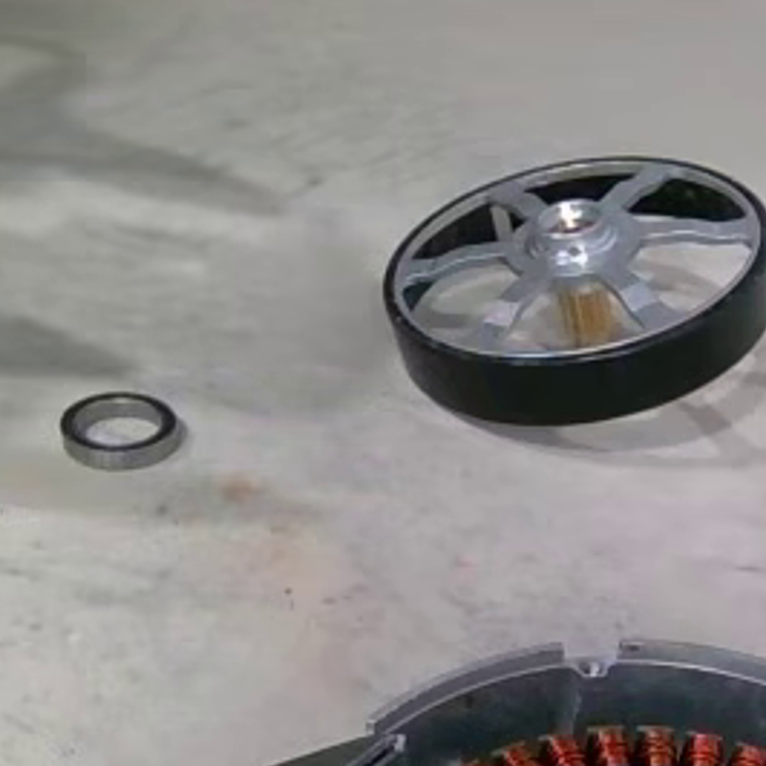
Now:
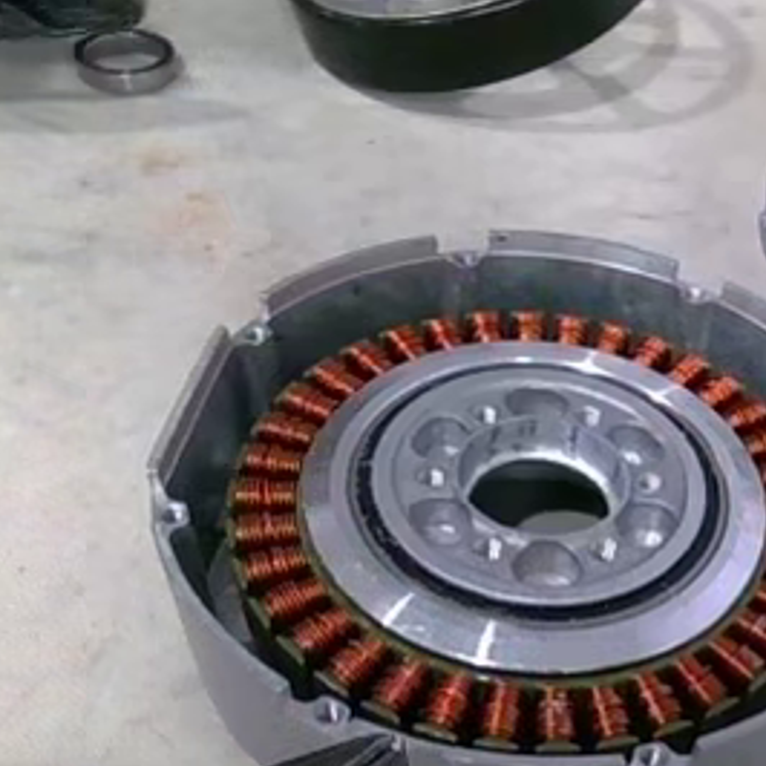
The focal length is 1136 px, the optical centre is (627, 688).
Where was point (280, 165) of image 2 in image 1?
[368, 497]
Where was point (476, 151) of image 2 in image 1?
[572, 487]
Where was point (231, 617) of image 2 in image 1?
out of view
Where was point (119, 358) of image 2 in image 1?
[183, 728]
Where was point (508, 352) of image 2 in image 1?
out of view
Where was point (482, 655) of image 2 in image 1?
out of view
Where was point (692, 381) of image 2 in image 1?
out of view
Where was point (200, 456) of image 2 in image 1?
out of view
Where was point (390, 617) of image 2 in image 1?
out of view
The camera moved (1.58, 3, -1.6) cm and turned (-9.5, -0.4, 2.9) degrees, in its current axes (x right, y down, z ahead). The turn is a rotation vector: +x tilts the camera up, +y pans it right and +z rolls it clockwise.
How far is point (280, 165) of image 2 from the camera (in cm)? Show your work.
In image 1: (368, 497)
Lens distortion: too large to triangulate
Depth by eye ≈ 18.4 cm
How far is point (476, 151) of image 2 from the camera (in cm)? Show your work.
In image 1: (572, 487)
Lens distortion: small
Without the rotation = (572, 487) rotated by (9.5, 0.4, -2.9) degrees = (562, 288)
Shift in y = 288 - 151 = 137 px
Pixels from centre = 288 - 688 = -400 px
Depth = (focal length · move down - pixels from centre · move ahead) / shift = (1136 · 3 - (-400) · (-1.6)) / 137 = (3408 - 640) / 137 = 2768 / 137 = 20.2 cm
